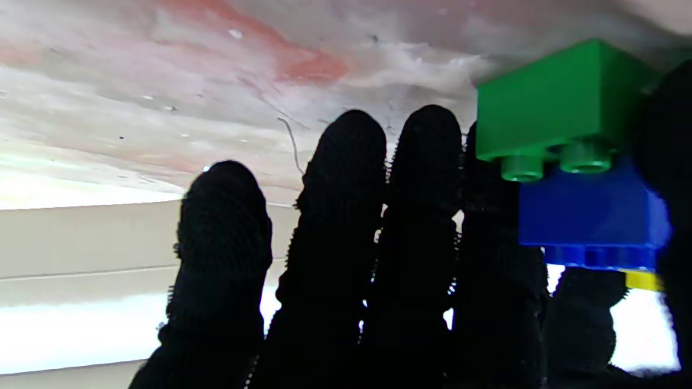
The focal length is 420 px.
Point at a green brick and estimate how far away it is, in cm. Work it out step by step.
Pixel: (556, 108)
Endpoints: (478, 120), (638, 100)
Apparent size = sqrt((638 - 478)**2 + (120 - 100)**2) = 161 px
Actual size ~ 3.3 cm
Distance from the camera = focal length * actual size / apparent size = 420 * 3.3 / 161 = 8.6 cm
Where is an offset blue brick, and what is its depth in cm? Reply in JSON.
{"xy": [594, 216], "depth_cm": 9.0}
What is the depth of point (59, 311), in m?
0.352
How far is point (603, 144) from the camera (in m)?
0.081
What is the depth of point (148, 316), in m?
0.372
